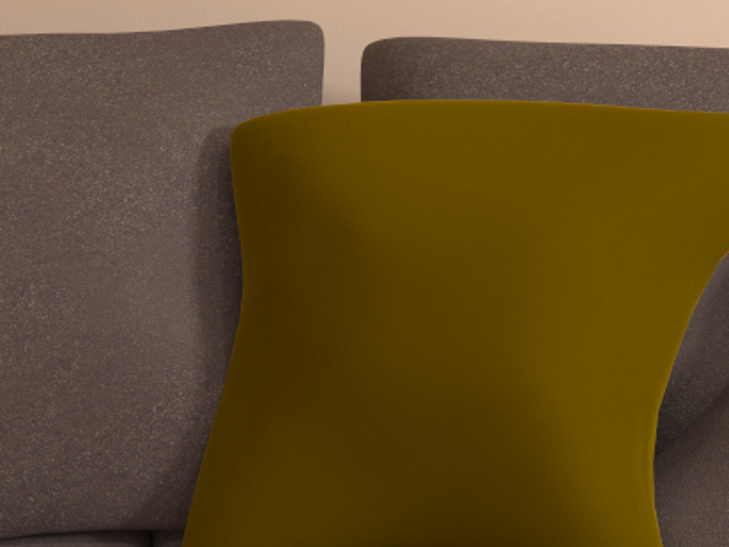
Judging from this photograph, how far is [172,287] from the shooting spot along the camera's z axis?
1.83m

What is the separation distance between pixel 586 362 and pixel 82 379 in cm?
59

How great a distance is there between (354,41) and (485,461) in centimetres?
102

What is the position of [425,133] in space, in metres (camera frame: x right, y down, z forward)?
(0.07, -0.16, 1.77)

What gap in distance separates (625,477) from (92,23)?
1196mm

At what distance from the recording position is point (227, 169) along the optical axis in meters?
1.91

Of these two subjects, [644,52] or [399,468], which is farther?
[644,52]

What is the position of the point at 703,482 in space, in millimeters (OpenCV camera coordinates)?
(357, 220, 1681)

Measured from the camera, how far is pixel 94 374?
1807 mm

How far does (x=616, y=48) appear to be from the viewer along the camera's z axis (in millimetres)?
2032

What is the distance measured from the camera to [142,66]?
1955mm

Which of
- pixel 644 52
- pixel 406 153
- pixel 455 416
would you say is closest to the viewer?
pixel 455 416

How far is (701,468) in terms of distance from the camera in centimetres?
170

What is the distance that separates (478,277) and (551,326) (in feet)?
0.30

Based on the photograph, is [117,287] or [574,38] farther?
[574,38]

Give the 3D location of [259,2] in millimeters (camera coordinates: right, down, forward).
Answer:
(-164, -421, 2429)

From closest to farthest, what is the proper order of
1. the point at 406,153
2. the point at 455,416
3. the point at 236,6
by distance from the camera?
the point at 455,416 → the point at 406,153 → the point at 236,6

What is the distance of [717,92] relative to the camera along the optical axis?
192 centimetres

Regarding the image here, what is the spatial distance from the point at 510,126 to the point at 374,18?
0.74m

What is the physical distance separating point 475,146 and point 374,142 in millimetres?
113

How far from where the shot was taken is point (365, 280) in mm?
1676

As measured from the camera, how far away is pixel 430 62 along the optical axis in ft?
6.88

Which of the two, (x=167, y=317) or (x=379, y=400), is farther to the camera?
(x=167, y=317)
